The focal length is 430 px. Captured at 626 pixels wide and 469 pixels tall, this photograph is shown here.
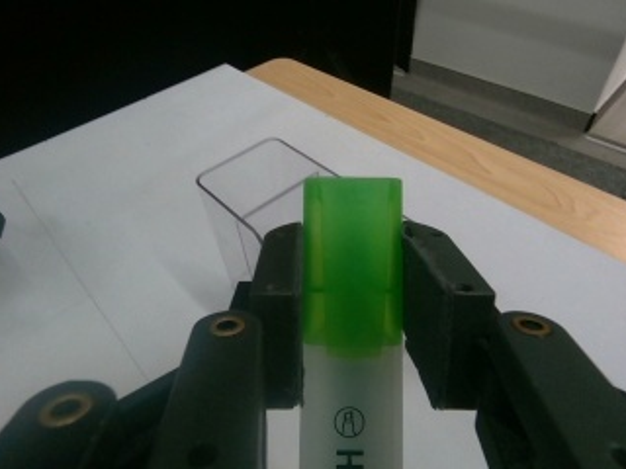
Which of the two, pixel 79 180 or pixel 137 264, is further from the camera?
pixel 79 180

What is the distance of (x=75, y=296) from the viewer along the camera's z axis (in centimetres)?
31.8

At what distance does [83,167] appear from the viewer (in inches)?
16.94

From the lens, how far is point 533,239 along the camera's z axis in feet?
1.087

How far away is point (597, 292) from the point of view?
294 millimetres

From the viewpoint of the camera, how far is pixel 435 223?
349 millimetres

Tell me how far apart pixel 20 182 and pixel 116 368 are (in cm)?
25.5

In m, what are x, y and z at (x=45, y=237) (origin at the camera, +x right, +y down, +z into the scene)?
(-0.229, 0.002, 0.363)

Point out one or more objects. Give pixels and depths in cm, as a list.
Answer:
- highlighter (351, 284): 8.2 cm

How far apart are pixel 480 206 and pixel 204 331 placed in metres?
0.335

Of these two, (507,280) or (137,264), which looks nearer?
(507,280)

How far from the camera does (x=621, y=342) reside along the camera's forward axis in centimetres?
26.8

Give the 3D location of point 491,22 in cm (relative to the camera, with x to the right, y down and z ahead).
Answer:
(68.0, -80.7, 160.3)

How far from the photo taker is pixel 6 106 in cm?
77.8

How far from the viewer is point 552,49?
149.2cm

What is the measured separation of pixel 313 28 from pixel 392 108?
42.62 inches

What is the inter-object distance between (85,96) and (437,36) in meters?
1.492

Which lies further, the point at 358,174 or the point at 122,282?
the point at 358,174
